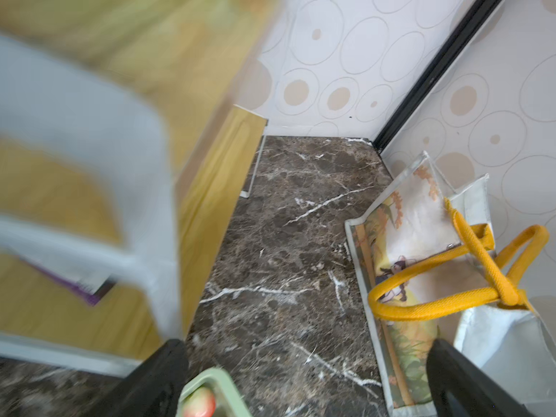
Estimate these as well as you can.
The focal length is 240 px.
What distance along the pointing axis separates the jaws from the knot at (508,296)? Answer in cm. Round it. Leave out the unit.
14
How far do I shift left or right to line up with the knot at (508,296)? Answer in cm. Round it. Leave out the unit. Count right as positive.
23
